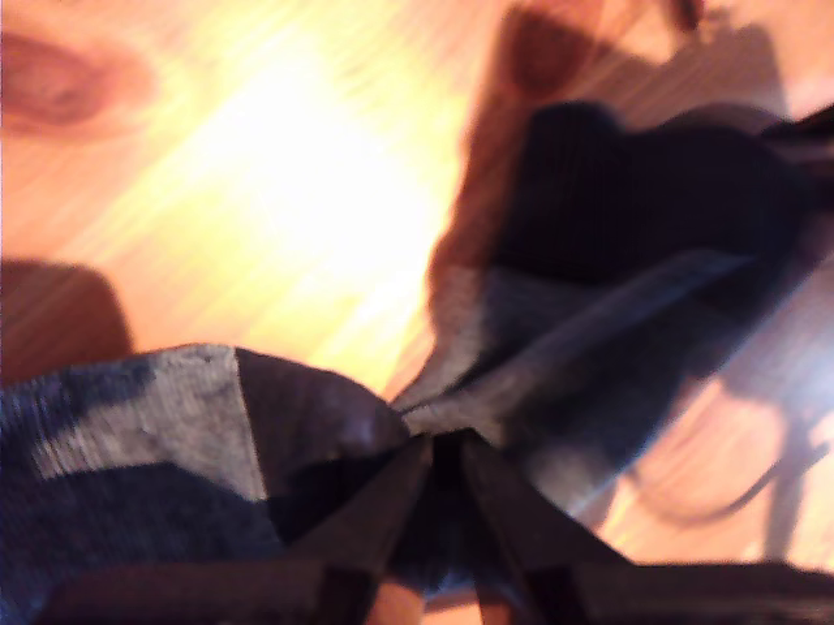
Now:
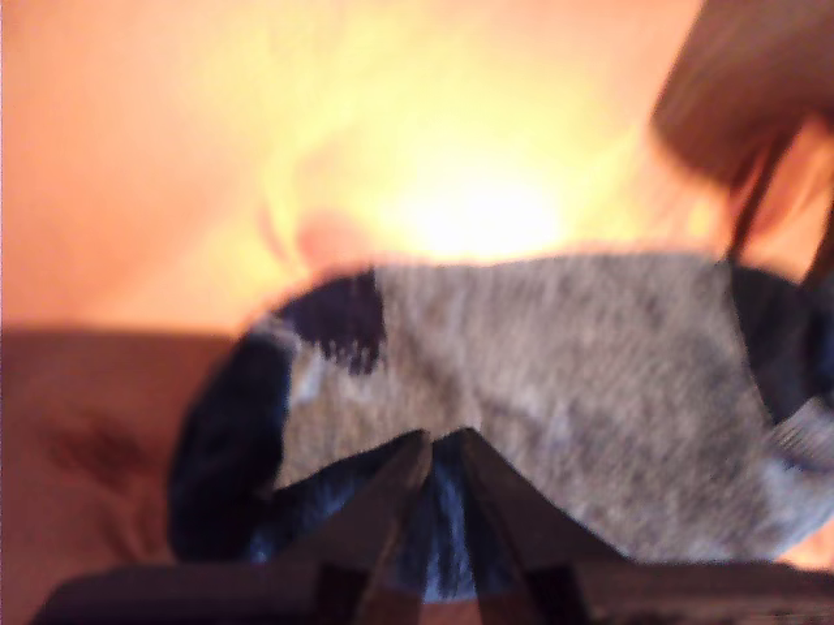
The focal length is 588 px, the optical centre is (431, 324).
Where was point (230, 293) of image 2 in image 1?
out of view
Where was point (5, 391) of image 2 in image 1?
out of view
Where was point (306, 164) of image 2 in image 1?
out of view
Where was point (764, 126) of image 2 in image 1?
out of view
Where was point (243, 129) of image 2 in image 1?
out of view
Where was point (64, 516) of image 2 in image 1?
out of view
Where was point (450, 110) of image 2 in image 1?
out of view
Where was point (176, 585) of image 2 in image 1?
on the gripper
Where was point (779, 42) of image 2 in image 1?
out of view
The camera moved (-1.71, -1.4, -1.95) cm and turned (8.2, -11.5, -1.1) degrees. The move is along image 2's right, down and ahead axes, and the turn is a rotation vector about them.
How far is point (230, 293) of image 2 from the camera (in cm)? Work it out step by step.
In image 1: out of view, so can't triangulate
Depth by eye ≈ 13.3 cm
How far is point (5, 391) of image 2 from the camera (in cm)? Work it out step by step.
In image 1: out of view, so can't triangulate
Depth by eye ≈ 12.5 cm
